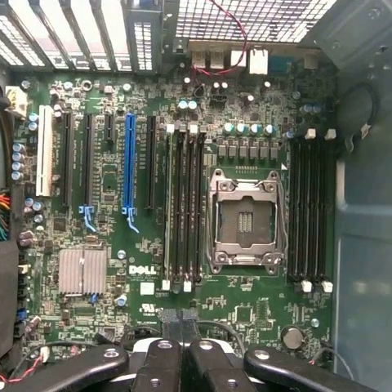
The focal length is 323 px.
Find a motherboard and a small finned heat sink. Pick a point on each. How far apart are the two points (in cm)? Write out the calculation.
Motherboard: pixel (148, 306), depth ≈ 31.8 cm
Small finned heat sink: pixel (83, 272), depth ≈ 30.9 cm
Gap in the image plane ≈ 7.2 cm
Depth gap = 31.8 − 30.9 = 0.9 cm
Total distance = √(gap in the image plane² + depth gap²) = √(7.2² + 0.9²) = 7.3 cm
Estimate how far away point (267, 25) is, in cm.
26.1
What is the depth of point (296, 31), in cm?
27.0
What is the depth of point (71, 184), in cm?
31.5
